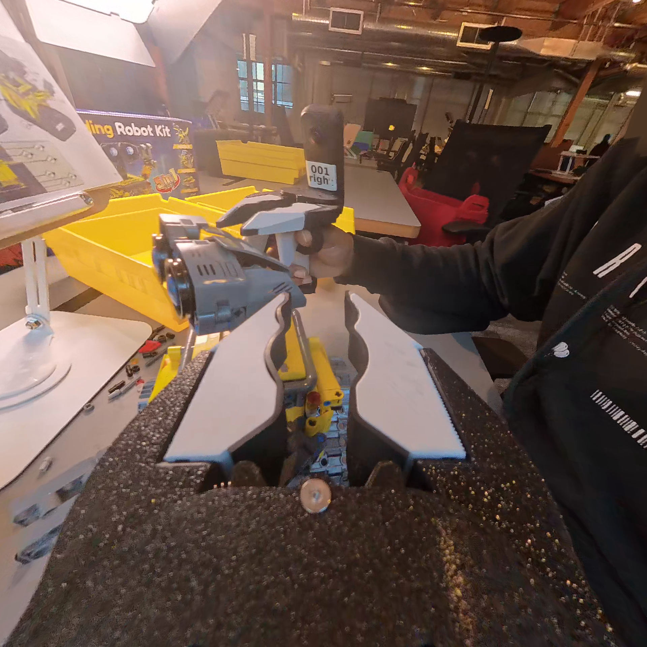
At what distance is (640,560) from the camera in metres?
0.171

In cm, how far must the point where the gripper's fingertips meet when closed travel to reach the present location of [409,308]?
31.3

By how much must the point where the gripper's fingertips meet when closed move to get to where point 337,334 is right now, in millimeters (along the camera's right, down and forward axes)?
(20, 30, 250)

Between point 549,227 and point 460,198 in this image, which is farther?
point 460,198

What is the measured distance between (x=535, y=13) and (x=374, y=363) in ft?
26.290

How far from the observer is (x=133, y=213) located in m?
0.509

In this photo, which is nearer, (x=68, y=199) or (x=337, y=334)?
(x=68, y=199)

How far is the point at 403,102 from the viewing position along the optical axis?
183.15 inches

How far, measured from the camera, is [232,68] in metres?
0.728

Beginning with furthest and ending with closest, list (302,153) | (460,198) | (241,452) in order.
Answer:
(460,198) → (302,153) → (241,452)

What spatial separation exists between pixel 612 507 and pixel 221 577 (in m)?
0.273

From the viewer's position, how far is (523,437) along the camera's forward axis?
0.858 ft

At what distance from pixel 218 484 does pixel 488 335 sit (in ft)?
5.973

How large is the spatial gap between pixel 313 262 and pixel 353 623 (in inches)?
12.94

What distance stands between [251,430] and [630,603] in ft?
0.917

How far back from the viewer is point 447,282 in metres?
0.390

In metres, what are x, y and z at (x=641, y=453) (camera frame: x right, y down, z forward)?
(0.215, 0.088, 0.183)

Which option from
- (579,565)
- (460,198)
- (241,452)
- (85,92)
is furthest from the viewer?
(460,198)

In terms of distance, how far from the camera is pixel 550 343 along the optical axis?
0.253 m

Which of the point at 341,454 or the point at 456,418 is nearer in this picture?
the point at 456,418

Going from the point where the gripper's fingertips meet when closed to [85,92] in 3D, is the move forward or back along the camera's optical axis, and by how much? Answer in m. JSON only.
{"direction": "forward", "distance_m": 0.316}

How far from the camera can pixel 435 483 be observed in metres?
0.058

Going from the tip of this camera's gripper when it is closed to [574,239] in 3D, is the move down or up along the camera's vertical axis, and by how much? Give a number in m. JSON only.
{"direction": "up", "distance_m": 0.075}

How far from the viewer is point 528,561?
47mm

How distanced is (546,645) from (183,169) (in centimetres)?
78.7

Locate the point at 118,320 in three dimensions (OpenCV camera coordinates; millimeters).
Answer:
(-281, -4, 371)

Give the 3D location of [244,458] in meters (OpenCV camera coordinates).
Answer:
(-0.019, 0.032, 0.064)
